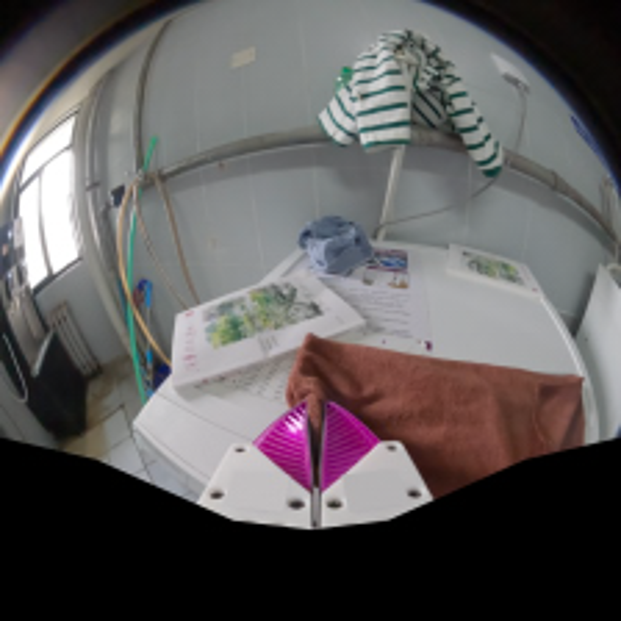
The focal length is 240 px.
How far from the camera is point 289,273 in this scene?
0.449 m

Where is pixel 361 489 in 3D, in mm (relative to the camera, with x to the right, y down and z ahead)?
(18, 63, 66)

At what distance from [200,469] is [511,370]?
1.038ft

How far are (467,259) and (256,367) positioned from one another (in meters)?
0.476

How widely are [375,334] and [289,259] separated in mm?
280

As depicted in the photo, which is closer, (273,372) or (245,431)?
(245,431)

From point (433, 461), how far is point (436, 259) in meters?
0.445

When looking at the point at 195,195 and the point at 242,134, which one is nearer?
the point at 242,134

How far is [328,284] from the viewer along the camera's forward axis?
40.2cm

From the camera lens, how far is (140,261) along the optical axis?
1.033 meters

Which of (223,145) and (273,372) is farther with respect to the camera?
(223,145)

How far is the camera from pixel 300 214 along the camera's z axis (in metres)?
0.646

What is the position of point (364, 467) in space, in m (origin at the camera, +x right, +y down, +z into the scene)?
(0.021, 0.062, 0.079)

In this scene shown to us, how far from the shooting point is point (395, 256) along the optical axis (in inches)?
19.15

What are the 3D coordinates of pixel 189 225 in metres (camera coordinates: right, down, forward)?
(-0.459, -0.318, 0.800)

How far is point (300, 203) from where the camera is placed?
0.627 metres

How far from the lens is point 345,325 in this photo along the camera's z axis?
0.967 ft

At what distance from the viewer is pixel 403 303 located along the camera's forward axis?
341 mm

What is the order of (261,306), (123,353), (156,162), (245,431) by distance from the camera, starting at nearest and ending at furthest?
(245,431) < (261,306) < (156,162) < (123,353)

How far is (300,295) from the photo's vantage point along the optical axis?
1.180 feet

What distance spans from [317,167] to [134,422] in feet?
2.129

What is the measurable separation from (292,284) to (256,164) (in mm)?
451

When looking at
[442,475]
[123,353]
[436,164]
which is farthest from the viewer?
[123,353]
